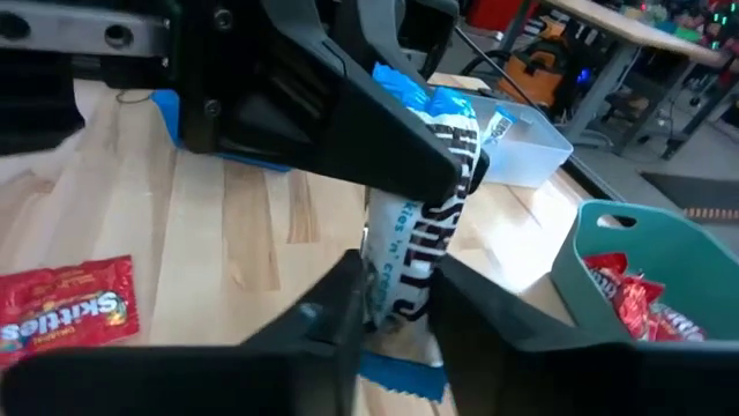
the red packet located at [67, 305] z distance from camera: 0.24 meters
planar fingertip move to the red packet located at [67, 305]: Left by 0.20 meters and down by 0.09 meters
